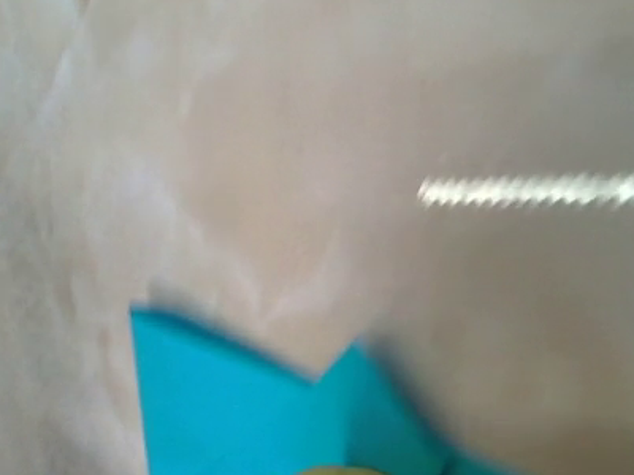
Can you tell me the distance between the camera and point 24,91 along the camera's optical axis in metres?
0.16

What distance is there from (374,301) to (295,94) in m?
0.03

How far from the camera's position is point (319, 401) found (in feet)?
0.30

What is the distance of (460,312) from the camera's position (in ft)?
0.24

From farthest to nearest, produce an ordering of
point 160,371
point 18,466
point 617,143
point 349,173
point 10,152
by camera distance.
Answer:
point 18,466
point 10,152
point 160,371
point 349,173
point 617,143

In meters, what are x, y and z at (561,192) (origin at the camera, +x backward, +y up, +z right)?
(-0.063, 0.005, 0.025)

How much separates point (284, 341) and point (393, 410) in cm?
2.4

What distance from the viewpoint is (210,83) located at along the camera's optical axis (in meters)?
0.10

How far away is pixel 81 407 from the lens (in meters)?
0.17

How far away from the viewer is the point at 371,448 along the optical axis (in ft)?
0.28

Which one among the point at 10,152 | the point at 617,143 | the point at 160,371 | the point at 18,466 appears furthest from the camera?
the point at 18,466

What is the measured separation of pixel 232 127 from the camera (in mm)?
101

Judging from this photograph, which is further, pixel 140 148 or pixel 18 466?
pixel 18 466

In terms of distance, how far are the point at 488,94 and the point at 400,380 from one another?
0.04 metres

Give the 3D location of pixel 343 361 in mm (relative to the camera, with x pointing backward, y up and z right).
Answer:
(-89, -18, 4)

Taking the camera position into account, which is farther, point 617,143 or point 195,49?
point 195,49

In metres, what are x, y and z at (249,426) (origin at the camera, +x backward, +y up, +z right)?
(-0.108, -0.033, -0.012)

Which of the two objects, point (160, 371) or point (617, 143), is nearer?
point (617, 143)

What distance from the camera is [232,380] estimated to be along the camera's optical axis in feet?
0.36

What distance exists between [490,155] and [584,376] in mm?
26

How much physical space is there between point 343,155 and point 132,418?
0.10 m

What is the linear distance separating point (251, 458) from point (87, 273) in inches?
2.66

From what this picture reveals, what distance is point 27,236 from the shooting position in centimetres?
17.8
